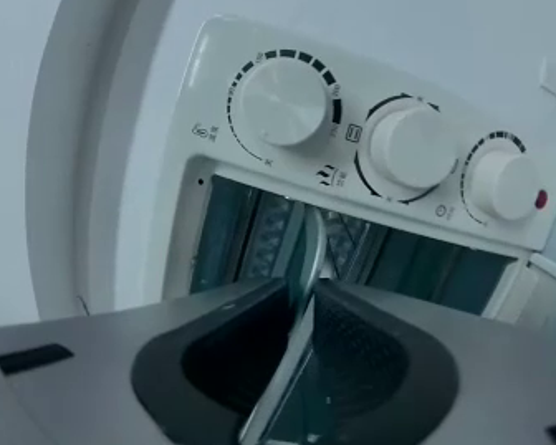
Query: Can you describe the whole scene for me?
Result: A white countertop oven with a row of control dials appears tilted in the view, against a pale background. In the foreground, a grey and black gripper reaches toward the oven's front, with a thin, pale curved edge between its jaws. The oven's interior looks dark and bluish.
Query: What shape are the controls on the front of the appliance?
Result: They are round, like short cylinders.
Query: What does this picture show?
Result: It shows a close-up view from a gripper at the front of a small white oven.
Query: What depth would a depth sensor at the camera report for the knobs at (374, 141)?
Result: The camera is 102 mm from the knobs at (374, 141).
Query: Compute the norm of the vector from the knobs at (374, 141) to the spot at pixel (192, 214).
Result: They're about 100 mm apart.
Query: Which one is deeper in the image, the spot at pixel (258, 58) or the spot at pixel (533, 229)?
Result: Looks like the spot at pixel (533, 229).
